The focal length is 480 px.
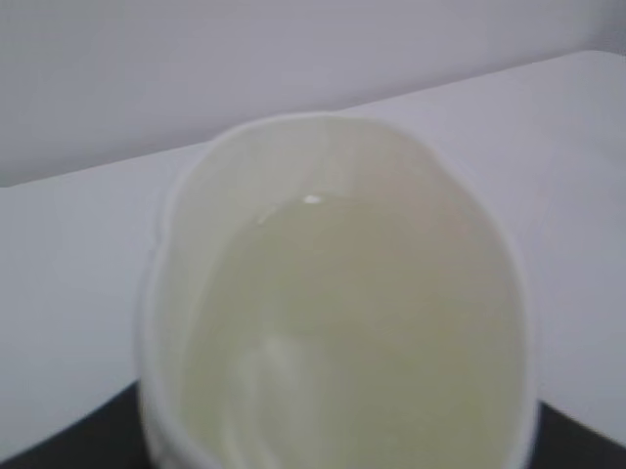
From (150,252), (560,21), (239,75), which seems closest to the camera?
(150,252)

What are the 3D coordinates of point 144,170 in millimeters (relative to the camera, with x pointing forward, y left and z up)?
(322, 113, 32)

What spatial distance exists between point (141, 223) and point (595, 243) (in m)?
0.26

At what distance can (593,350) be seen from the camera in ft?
0.68

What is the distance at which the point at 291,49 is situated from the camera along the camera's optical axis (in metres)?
0.38

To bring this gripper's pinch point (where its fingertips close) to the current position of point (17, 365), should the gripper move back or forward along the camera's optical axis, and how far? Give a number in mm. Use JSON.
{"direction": "forward", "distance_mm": 67}

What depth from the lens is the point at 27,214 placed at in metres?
0.27

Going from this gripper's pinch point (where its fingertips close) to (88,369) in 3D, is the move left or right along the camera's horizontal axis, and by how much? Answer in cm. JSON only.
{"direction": "left", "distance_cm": 8.9}

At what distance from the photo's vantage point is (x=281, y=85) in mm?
395

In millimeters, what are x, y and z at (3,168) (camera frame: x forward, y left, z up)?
(308, 196, 32)

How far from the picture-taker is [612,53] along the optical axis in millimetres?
649

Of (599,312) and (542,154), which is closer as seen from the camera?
(599,312)

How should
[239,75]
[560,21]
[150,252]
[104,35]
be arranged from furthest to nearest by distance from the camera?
[560,21] → [239,75] → [104,35] → [150,252]

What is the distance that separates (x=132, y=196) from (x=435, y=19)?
1.077 feet

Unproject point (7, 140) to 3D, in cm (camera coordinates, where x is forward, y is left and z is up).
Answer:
(30.1, 18.9, 4.9)

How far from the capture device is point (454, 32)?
48.0 cm

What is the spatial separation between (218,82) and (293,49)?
0.224 ft

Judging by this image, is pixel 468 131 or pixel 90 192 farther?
pixel 468 131

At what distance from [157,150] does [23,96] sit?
9.3cm

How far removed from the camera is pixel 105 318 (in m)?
0.21

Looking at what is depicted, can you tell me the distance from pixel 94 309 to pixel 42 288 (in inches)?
1.22

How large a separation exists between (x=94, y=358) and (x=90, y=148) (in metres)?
0.19

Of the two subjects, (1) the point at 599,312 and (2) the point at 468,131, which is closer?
(1) the point at 599,312

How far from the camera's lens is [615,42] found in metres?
0.68

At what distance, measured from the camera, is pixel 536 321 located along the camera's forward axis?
0.22m

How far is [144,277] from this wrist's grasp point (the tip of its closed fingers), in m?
0.14

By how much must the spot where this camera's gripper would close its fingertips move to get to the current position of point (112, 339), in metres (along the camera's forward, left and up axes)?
(0.080, 0.085, -0.018)
